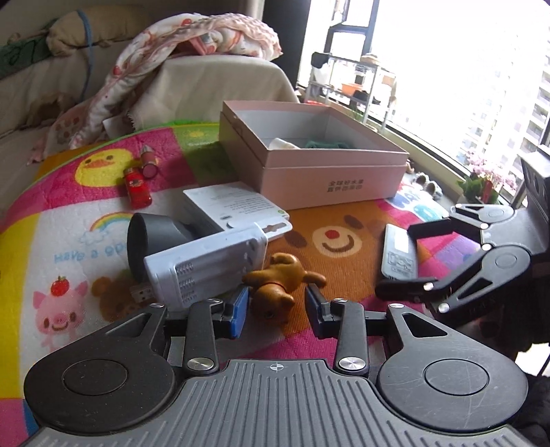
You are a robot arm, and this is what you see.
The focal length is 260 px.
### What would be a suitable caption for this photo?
A black robotic gripper reaches over a colourful cartoon-patterned cloth with assorted items on it.

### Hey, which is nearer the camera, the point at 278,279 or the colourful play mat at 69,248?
point at 278,279

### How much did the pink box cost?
Can't tell from the photo.

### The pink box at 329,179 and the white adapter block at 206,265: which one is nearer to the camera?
white adapter block

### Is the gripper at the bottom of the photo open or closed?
The gripper is open, with a gap between its fingers.

